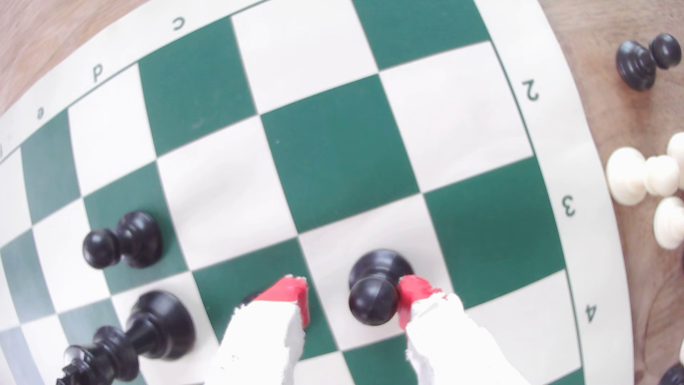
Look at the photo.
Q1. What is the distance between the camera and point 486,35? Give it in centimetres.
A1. 12.3 cm.

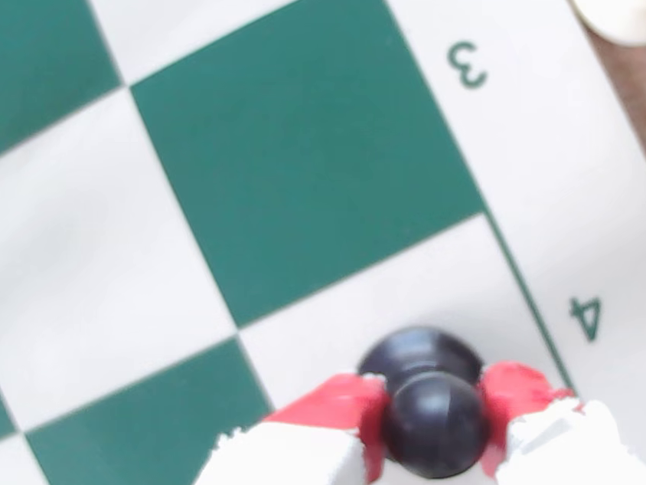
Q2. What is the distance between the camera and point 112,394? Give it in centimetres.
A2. 12.9 cm.

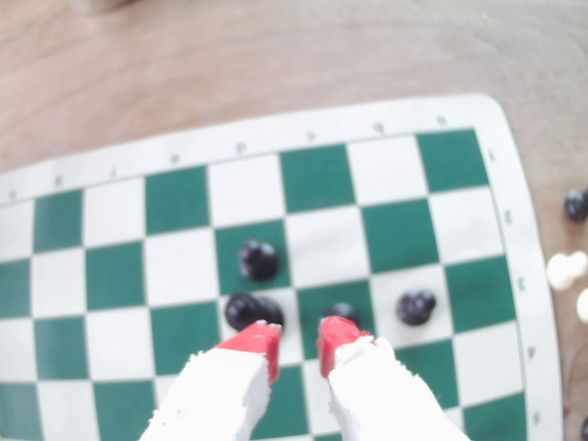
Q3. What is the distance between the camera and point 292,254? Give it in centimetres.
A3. 25.1 cm.

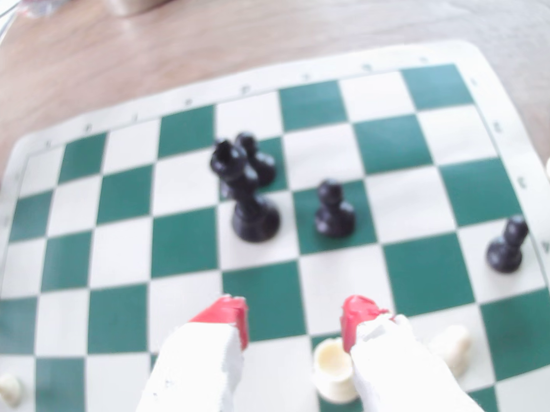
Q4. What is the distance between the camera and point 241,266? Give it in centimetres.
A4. 22.0 cm.

